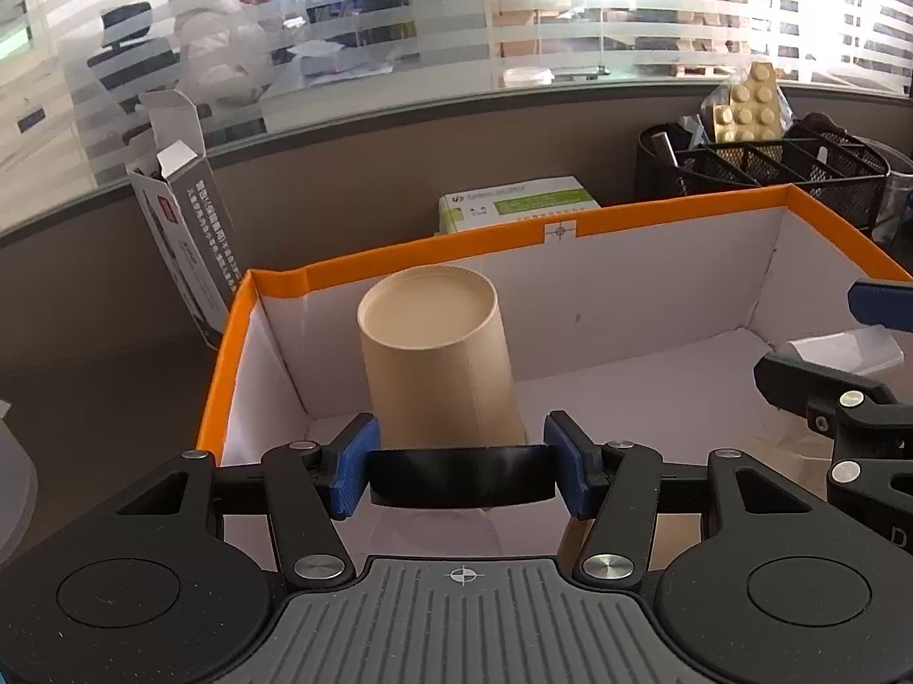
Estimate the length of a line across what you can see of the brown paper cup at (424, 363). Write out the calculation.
True span ≈ 5.3 cm
Edge pixels: (367, 375), (506, 347)
Span in the image = √((506 - 367)² + (375 - 347)²) = 142 px
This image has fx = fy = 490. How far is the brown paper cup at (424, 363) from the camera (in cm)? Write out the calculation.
Depth = focal length · true span / span in the image = 490 · 5.3 / 142 = 18.3 cm
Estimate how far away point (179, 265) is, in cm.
25.9
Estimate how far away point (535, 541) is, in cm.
19.8
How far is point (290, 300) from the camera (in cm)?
20.7
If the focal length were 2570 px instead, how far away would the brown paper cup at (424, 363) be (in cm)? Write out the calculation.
Depth = focal length · true span / span in the image = 2570 · 5.3 / 142 = 95.9 cm
